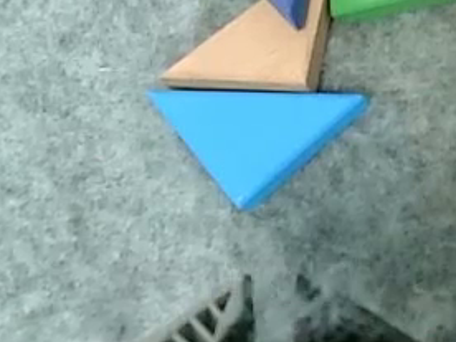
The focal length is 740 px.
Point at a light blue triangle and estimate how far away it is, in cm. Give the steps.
Location: (256, 137)
Endpoints: (255, 205), (257, 90)
Size in the image = √((257 - 255)² + (205 - 90)²) = 115 px
Real size ≈ 2.5 cm
Distance = focal length × real size / size in the image = 740 × 2.5 / 115 = 16.1 cm
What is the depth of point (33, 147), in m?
0.18
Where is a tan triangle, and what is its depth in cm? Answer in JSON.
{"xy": [263, 47], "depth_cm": 16.1}
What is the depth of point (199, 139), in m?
0.16
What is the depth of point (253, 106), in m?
0.16
